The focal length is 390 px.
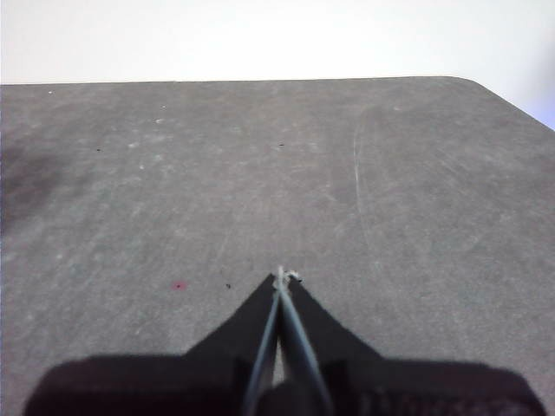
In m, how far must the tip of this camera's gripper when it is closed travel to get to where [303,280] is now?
0.164

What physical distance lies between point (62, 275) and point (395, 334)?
0.805 ft

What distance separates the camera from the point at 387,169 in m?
0.440

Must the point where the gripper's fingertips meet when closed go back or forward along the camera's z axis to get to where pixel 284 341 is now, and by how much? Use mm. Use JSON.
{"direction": "back", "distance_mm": 21}

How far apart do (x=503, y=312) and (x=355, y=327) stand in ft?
0.344

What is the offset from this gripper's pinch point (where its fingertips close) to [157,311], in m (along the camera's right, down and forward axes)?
(-0.087, 0.046, 0.135)

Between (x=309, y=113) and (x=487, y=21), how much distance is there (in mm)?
385

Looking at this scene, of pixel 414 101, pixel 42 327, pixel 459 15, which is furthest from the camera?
pixel 459 15

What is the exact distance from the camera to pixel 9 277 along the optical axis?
0.294 m

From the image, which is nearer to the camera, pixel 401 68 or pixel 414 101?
pixel 414 101

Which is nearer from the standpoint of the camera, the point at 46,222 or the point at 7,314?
the point at 7,314

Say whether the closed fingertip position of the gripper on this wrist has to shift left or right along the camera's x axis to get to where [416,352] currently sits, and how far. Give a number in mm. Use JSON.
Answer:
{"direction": "right", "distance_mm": 82}

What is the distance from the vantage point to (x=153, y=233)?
1.116 ft

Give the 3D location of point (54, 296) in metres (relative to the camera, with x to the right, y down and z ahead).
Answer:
(-0.163, 0.064, 0.279)

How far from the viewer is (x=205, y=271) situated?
0.301 metres

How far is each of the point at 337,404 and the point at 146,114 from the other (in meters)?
0.576

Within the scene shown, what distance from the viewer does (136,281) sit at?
292 millimetres

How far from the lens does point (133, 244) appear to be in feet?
1.074

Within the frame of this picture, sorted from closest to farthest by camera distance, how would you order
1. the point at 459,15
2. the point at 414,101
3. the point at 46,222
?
the point at 46,222, the point at 414,101, the point at 459,15

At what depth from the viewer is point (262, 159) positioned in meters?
0.461

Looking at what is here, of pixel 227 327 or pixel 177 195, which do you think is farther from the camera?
pixel 177 195

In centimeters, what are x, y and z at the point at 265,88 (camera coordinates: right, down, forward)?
(-3.3, -20.7, 68.4)

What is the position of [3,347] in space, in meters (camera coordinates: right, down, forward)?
(-0.175, 0.088, 0.243)

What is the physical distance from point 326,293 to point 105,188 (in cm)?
25.7

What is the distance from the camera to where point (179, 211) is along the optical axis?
1.205 ft

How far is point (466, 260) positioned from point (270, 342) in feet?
0.843

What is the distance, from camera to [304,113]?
58.3 cm
